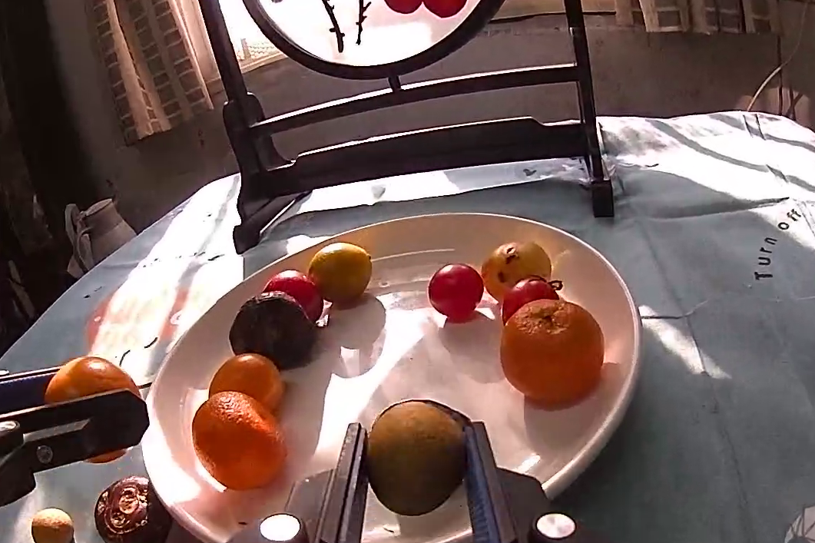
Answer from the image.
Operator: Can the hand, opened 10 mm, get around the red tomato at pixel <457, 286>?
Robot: no
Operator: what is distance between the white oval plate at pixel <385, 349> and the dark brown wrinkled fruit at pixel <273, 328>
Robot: 63 mm
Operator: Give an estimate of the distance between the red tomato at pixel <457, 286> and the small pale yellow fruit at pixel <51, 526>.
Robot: 271 mm
